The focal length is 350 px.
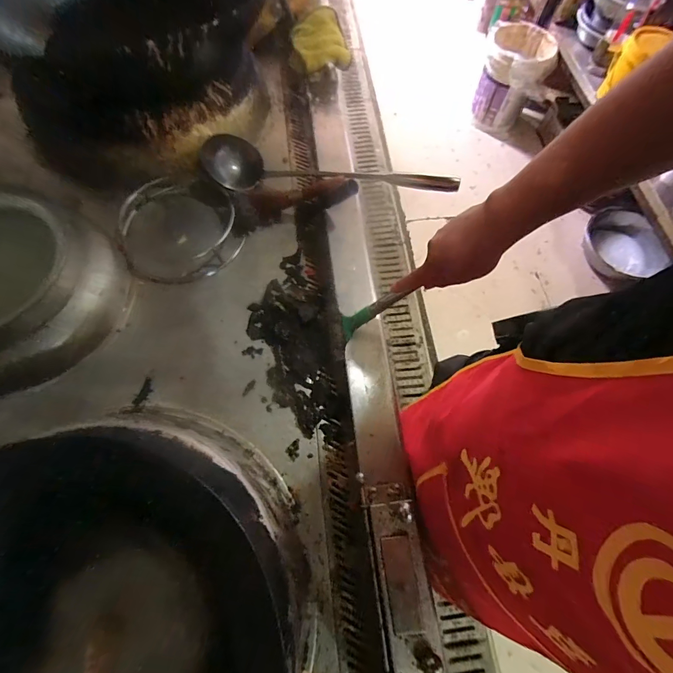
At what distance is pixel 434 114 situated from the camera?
1.701 meters

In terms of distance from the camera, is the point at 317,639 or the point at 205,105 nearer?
the point at 317,639

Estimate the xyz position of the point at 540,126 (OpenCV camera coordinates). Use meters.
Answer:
(0.911, -0.936, 1.558)

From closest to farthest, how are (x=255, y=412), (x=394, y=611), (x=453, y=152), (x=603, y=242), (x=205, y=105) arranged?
(x=394, y=611) < (x=255, y=412) < (x=205, y=105) < (x=603, y=242) < (x=453, y=152)

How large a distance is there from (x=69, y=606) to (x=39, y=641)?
0.029 m

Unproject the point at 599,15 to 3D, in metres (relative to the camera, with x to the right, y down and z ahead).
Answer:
(0.961, -1.171, 1.274)

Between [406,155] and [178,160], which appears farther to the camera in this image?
[406,155]

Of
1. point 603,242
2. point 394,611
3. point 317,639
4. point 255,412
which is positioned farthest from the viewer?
point 603,242

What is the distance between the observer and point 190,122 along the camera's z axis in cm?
69.6

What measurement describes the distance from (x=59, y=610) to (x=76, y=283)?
18.12 inches

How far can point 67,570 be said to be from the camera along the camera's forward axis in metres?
0.357

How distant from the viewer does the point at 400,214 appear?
5.055 ft

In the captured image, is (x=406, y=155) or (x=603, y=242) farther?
(x=406, y=155)

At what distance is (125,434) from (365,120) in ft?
5.962

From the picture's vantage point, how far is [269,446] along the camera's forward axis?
569 mm

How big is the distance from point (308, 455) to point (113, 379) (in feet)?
1.177

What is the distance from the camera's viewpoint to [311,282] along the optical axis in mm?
682

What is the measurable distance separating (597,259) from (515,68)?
0.839 metres

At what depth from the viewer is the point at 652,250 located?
1384 millimetres

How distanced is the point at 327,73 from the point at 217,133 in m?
0.267

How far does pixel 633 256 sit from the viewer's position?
1.392 m

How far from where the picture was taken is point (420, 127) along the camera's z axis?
169.9cm

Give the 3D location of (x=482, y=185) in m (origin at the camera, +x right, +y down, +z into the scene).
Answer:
(0.664, -0.688, 1.590)
